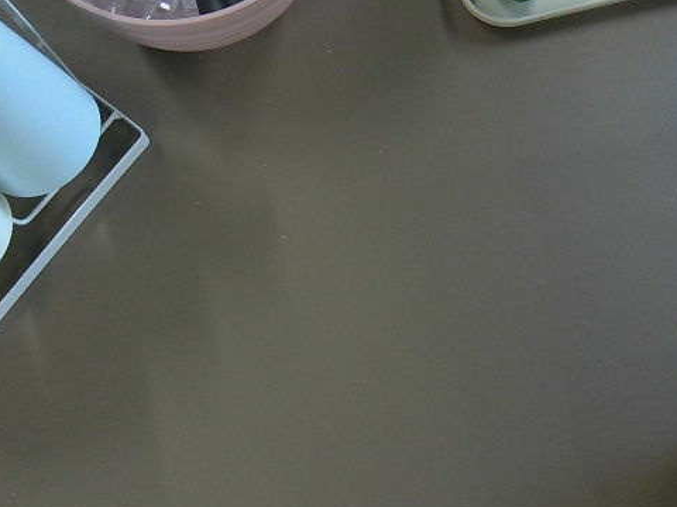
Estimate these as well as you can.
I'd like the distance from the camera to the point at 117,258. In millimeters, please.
435

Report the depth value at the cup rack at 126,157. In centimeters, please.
44.3

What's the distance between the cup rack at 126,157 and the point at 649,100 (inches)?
14.1

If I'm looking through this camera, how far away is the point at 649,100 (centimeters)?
45.7

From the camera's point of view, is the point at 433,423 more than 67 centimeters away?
Nope.

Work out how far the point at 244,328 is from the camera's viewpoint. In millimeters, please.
426

